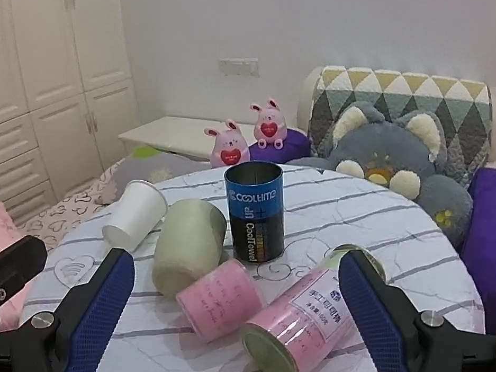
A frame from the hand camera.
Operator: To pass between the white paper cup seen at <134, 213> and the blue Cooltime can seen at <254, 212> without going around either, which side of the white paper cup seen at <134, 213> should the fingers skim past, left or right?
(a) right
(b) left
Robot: (a)
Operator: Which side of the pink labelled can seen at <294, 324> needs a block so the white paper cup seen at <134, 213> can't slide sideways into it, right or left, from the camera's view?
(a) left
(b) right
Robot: (a)
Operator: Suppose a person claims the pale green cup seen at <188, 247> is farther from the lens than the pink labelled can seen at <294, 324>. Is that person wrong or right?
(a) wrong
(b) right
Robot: (b)
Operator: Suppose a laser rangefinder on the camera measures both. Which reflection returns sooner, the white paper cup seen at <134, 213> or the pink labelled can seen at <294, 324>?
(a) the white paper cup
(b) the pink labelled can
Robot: (b)
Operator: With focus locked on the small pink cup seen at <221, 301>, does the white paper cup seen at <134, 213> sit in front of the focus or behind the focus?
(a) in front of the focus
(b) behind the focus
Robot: (b)
